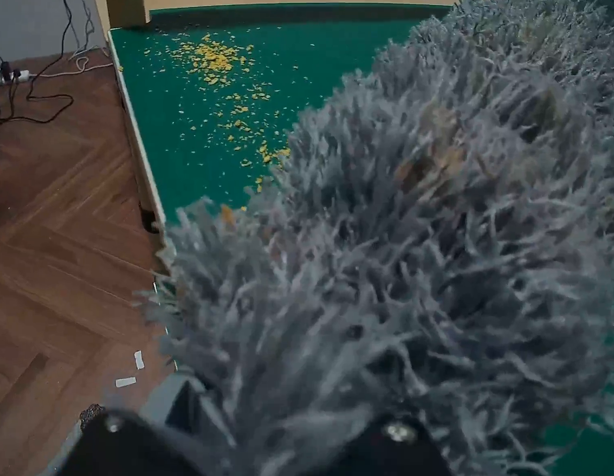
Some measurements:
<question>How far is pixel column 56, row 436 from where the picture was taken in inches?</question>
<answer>Somewhere near 27.9 inches.</answer>
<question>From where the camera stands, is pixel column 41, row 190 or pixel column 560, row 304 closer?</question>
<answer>Pixel column 560, row 304, by the look of it.</answer>
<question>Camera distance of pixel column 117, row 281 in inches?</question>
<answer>The camera is 38.9 inches from pixel column 117, row 281.</answer>
